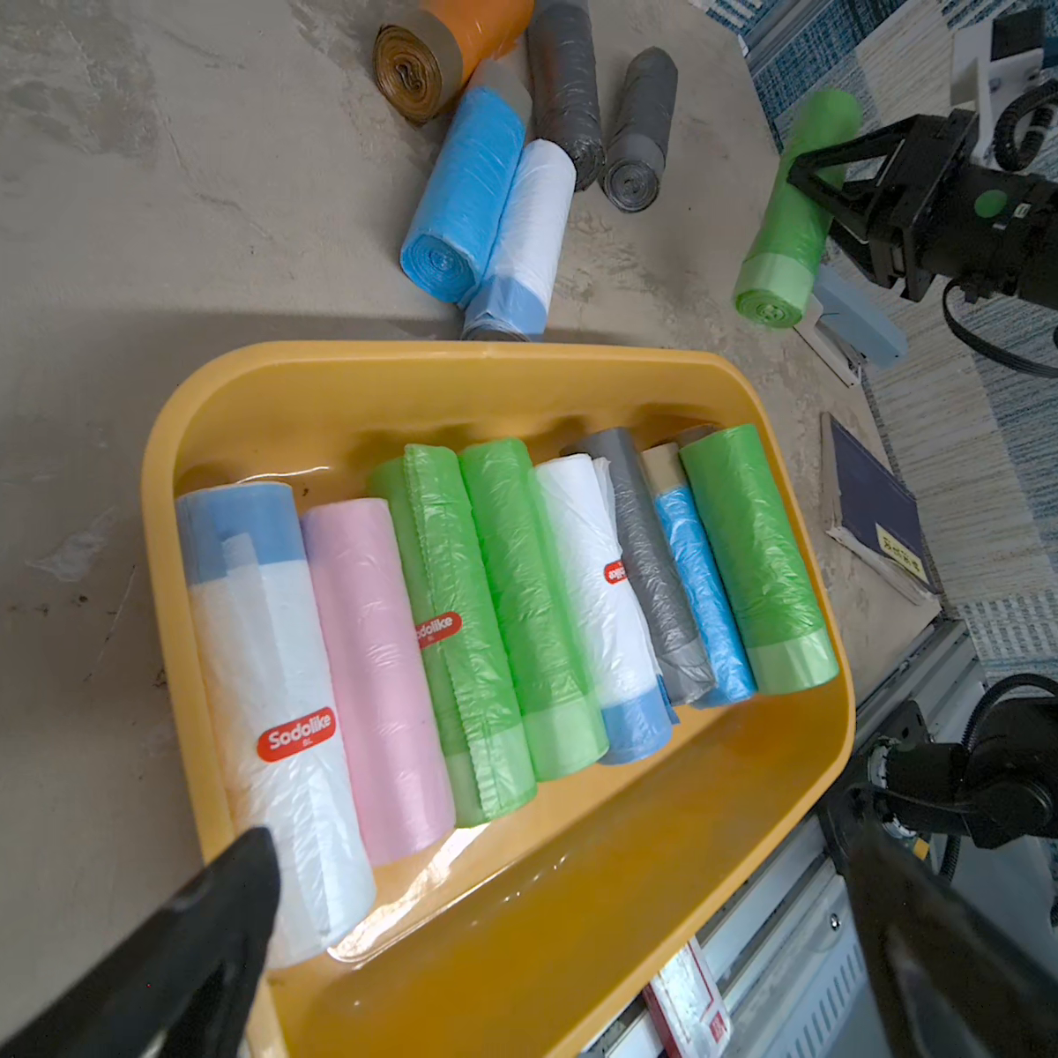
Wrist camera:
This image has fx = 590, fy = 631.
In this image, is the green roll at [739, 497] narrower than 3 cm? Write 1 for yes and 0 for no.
0
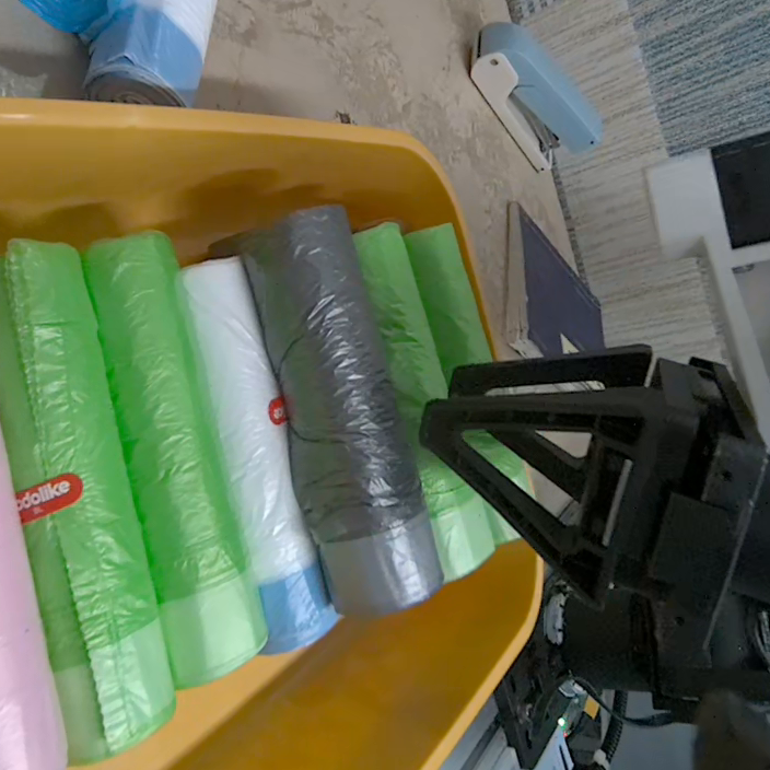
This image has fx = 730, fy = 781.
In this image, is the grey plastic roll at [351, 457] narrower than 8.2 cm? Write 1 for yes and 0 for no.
1
